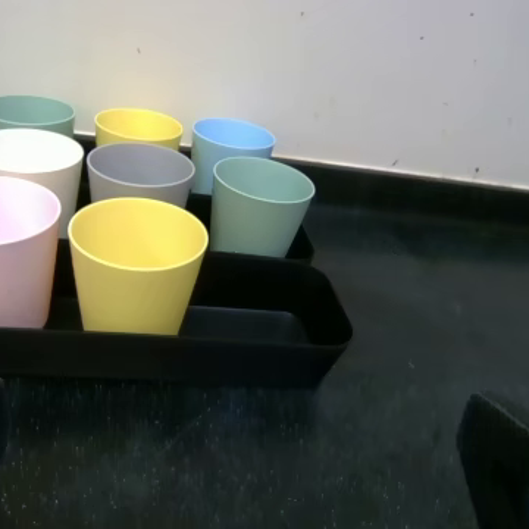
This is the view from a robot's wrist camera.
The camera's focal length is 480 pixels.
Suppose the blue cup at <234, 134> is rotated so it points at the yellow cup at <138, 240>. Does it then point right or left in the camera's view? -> left
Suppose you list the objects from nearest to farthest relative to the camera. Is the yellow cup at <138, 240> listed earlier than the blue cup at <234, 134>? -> yes
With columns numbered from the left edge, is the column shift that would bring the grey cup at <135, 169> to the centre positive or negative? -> positive
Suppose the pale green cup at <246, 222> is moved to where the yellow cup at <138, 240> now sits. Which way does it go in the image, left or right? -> left
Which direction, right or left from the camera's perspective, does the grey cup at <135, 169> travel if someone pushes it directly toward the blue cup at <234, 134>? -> right
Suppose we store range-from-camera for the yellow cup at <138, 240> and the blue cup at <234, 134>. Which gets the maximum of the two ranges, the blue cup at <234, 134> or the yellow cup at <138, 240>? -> the blue cup
